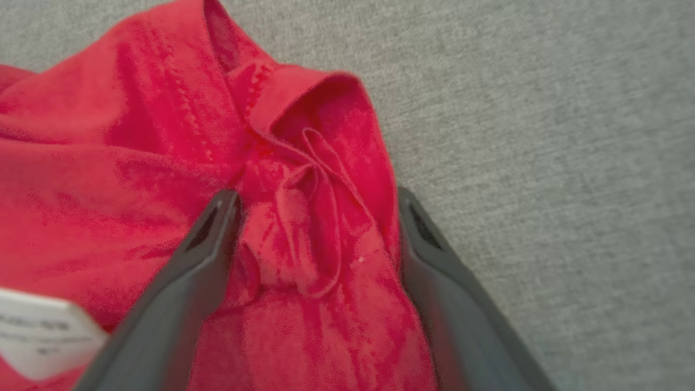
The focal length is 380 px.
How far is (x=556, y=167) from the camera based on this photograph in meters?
0.096

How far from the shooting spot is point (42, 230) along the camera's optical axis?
0.287 feet

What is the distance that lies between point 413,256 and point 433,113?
40 millimetres

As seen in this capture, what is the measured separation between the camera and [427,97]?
0.340 feet

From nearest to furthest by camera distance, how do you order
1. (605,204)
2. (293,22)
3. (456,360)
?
(456,360), (605,204), (293,22)

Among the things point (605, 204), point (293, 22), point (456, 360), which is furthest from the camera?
point (293, 22)

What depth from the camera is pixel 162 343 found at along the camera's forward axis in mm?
64

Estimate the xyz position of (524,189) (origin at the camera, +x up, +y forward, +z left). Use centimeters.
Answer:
(0.2, 9.6, -4.1)

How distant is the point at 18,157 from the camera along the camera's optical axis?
8.5 cm

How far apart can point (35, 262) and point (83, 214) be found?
0.052 ft

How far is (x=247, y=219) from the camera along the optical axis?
9.4cm

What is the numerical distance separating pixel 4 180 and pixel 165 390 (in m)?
0.071

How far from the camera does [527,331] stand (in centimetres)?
8.8

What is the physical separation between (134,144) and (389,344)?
3.11 inches

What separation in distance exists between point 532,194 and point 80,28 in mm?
154

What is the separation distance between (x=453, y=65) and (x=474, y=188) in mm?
35

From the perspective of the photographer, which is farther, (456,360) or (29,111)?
(29,111)

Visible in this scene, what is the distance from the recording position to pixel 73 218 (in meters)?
0.089

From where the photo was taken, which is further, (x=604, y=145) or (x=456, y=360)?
(x=604, y=145)

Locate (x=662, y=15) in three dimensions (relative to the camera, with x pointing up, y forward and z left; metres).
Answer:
(0.047, 0.105, -0.082)

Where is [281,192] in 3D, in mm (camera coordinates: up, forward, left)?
(1, 92, 16)

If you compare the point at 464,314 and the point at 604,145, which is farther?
the point at 604,145

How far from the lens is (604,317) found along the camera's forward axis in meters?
0.088
